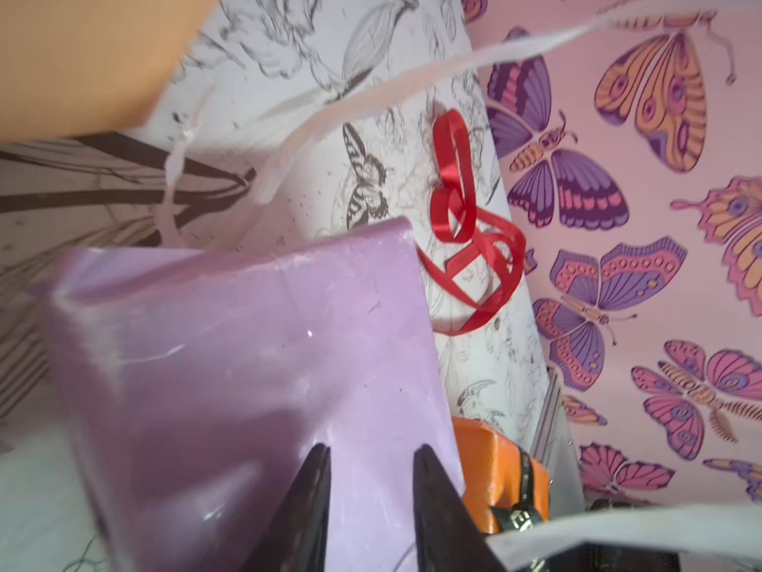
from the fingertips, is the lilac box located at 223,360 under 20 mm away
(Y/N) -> N
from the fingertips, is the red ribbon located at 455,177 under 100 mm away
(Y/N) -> N
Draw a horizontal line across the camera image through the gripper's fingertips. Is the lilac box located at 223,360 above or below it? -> above
